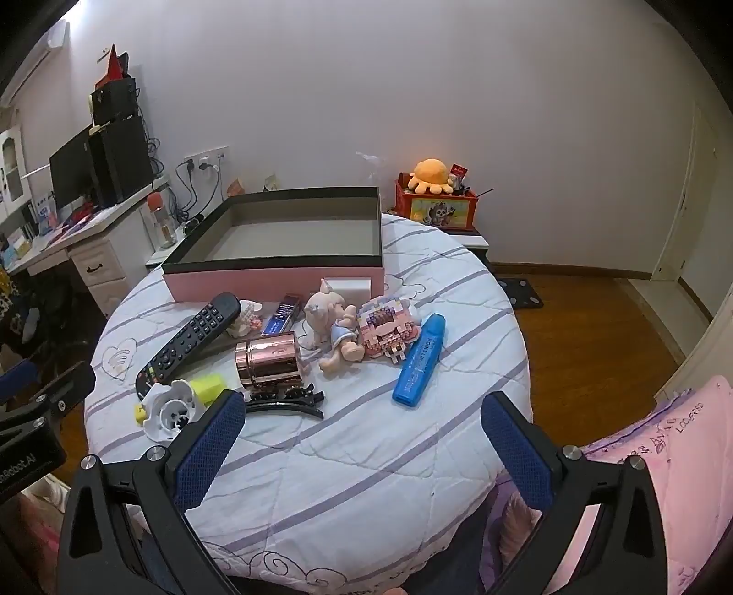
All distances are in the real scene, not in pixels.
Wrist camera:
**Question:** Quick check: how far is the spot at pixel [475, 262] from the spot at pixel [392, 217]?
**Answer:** About 17.8 cm

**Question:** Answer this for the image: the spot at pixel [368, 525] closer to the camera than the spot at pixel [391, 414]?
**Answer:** Yes

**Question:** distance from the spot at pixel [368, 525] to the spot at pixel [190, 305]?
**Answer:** About 32.5 cm

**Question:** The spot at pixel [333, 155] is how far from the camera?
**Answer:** About 111.0 cm

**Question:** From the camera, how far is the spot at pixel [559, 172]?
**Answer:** About 113.2 cm

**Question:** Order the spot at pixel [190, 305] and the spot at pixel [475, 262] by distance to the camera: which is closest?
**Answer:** The spot at pixel [190, 305]

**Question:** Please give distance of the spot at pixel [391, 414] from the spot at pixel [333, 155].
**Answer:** About 119.9 cm

